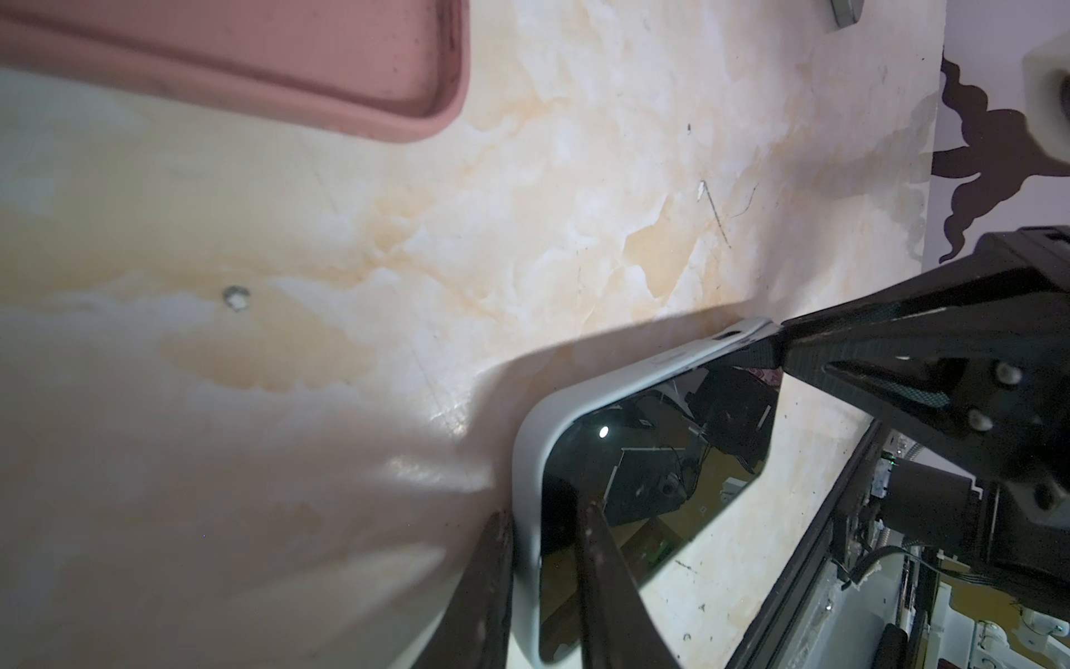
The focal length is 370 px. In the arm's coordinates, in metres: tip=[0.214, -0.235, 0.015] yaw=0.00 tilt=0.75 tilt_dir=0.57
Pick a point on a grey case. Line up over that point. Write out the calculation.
Grey case: pixel (525, 463)
Where the gripper would land: (539, 535)
Offset right in the image ≈ -0.005 m
Offset up in the image ≈ 0.020 m
Image right, in the arm's axes = (cos(yaw), sin(yaw)) = (cos(0.00), sin(0.00)) = (1.000, 0.000)
Image up, in the arm's axes = (-sin(yaw), cos(yaw)) = (0.000, 1.000)
Move = offset right · image right + offset up · image up = -0.005 · (1.000, 0.000) + 0.020 · (0.000, 1.000) = (-0.005, 0.020) m
Goal = tip + move = (0.214, -0.235) + (-0.005, 0.020) = (0.209, -0.215) m
Length of the move = √((-0.005)² + 0.020²) = 0.021 m
Already lined up (within 0.02 m)? 0.021 ≥ 0.02, so no
